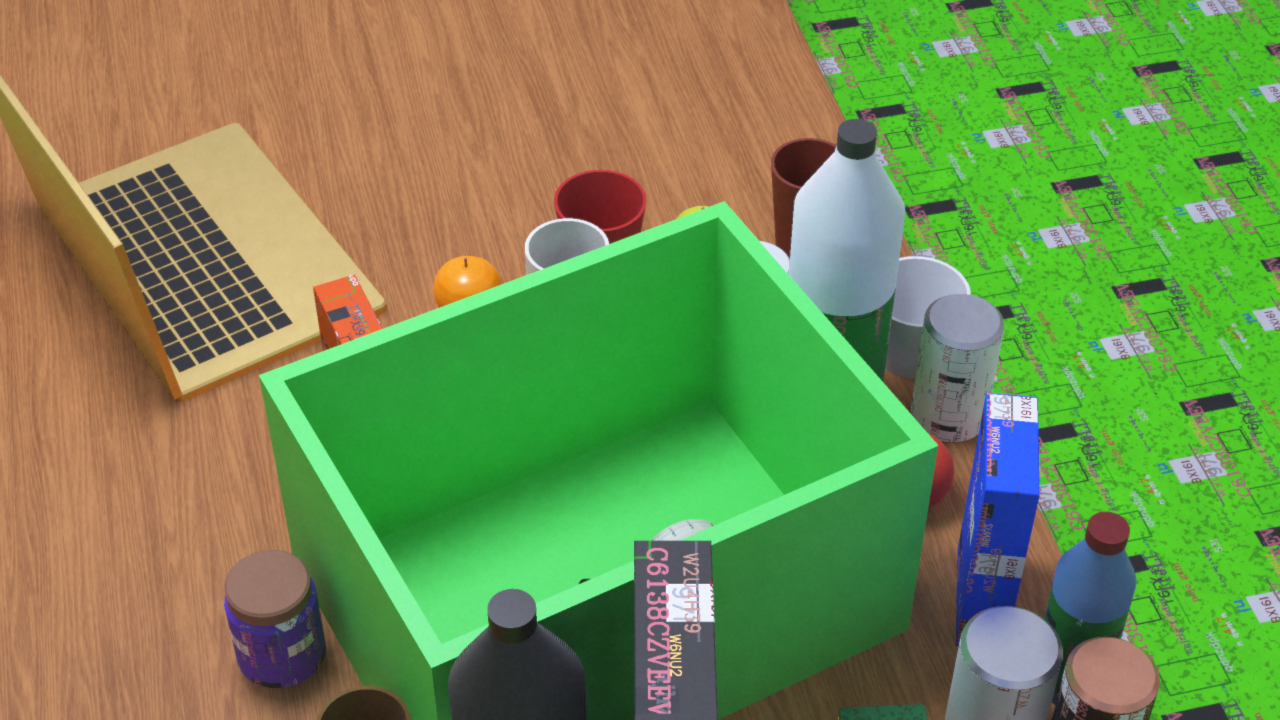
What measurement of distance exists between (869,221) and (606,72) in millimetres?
598

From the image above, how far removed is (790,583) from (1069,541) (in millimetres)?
1154

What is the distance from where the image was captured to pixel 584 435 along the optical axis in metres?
1.744

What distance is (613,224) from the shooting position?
1914 mm

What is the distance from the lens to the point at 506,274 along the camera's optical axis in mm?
1918

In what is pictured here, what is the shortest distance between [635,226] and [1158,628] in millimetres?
995

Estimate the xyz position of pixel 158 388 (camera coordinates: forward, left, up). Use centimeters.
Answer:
(181.5, 42.4, -2.5)

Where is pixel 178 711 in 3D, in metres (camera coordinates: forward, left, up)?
(1.580, 0.354, -0.269)

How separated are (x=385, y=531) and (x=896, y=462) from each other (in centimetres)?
45.8

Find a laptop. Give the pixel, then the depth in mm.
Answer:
(192, 250), 1920 mm

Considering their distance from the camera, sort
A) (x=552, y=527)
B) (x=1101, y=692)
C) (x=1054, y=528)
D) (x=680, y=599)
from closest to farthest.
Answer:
1. (x=680, y=599)
2. (x=1101, y=692)
3. (x=552, y=527)
4. (x=1054, y=528)

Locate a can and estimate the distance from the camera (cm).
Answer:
(956, 366), 170.2 cm

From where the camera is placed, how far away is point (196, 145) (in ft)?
6.647

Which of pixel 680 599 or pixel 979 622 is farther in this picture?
pixel 979 622

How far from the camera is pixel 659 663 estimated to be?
1285mm

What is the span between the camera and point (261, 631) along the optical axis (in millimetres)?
1539

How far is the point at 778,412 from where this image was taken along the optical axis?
1.678m

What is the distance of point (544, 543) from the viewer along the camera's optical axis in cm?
169.2

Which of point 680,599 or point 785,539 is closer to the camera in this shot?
point 680,599
